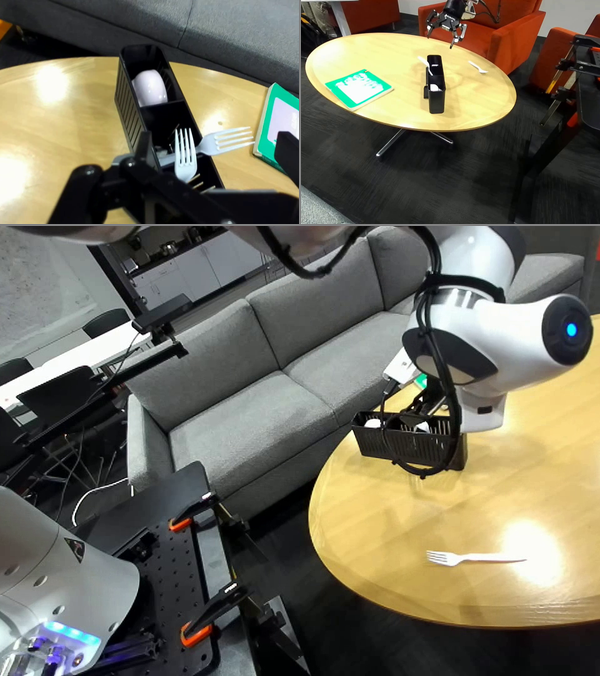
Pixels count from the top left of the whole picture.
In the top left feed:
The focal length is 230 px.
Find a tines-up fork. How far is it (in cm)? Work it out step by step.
Position in the image: (185, 167)
Endpoints: (175, 155), (196, 155)
Span in the image = 196 - 175 = 21 px
Real span ≈ 2.3 cm
Distance from the camera = focal length · real span / span in the image = 230 · 2.3 / 21 = 25.2 cm
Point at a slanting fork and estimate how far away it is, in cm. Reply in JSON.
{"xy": [213, 144], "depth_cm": 24.9}
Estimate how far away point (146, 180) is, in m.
0.095
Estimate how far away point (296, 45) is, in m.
0.900
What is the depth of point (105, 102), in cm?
38.4
